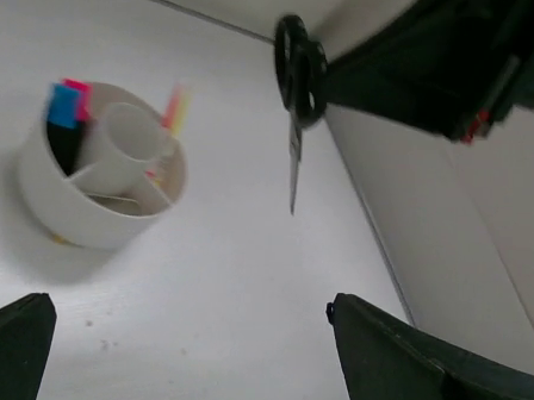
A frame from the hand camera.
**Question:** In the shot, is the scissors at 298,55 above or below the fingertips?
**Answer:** Above.

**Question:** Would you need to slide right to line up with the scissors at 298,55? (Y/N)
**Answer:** Y.

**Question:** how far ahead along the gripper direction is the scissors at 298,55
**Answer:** 163 millimeters.

